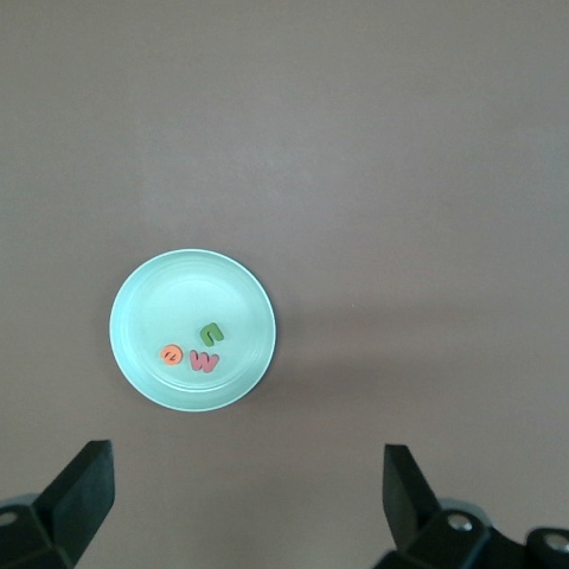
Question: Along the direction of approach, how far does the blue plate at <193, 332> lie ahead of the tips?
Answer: Looks like 15.9 in.

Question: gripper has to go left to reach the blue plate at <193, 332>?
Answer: yes

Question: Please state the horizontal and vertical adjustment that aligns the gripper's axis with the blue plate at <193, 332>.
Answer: Go 3.8 in to the left and 1.7 in down.

